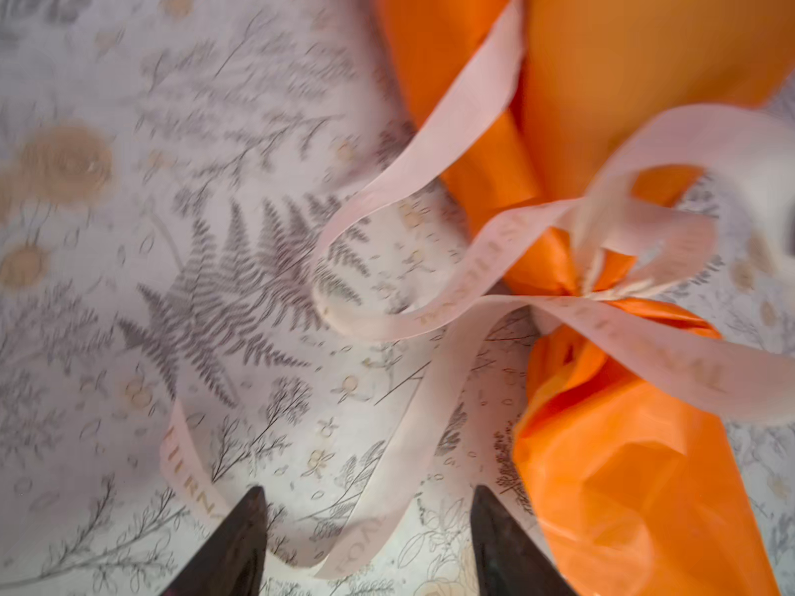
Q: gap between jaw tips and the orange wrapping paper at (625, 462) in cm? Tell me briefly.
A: Looks like 12.4 cm.
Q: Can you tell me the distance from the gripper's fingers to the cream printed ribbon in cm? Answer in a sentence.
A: The cream printed ribbon is 13.2 cm away.
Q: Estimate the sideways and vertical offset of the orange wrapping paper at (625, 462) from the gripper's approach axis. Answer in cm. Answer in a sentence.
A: Go 11.3 cm to the right and 3.2 cm down.
